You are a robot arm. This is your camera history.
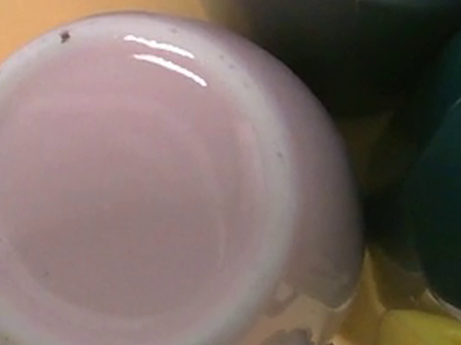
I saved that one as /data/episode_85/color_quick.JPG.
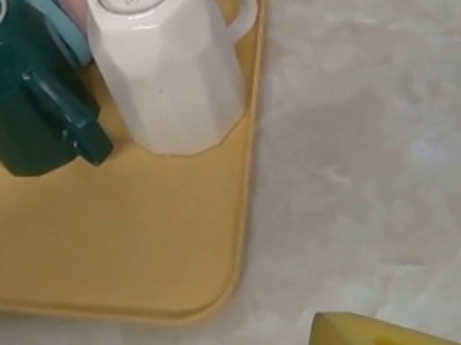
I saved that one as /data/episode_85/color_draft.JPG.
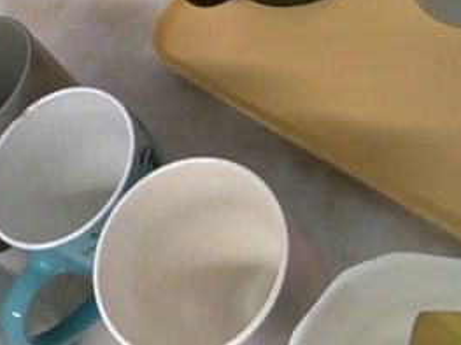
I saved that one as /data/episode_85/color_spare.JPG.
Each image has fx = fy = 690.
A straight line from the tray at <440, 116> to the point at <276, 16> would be 12.2 centimetres long.
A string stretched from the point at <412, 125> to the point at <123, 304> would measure 17.9 centimetres.
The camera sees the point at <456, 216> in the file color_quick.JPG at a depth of 10.7 centimetres.
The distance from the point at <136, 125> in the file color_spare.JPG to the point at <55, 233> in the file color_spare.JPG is 8.1 centimetres.
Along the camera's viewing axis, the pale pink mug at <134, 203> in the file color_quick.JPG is 9.5 centimetres out.
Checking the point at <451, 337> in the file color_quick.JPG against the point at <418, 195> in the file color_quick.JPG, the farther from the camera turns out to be the point at <418, 195> in the file color_quick.JPG.
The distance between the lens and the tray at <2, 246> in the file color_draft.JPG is 42.5 centimetres.
